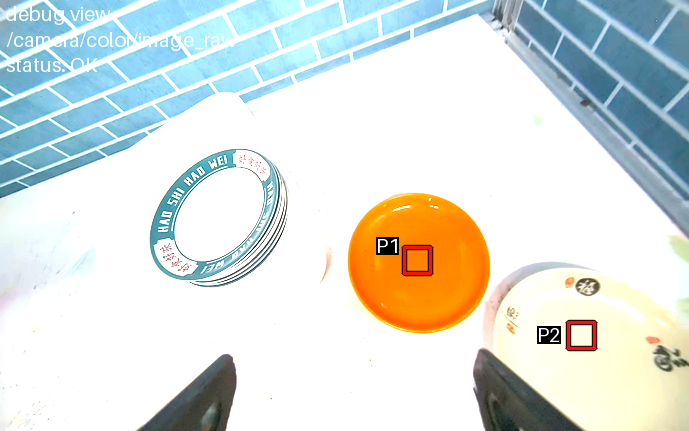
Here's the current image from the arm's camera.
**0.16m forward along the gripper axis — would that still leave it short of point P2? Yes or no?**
No

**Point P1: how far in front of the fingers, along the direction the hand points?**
Roughly 0.171m

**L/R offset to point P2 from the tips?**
Right by 0.216m

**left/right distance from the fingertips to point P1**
Right by 0.080m

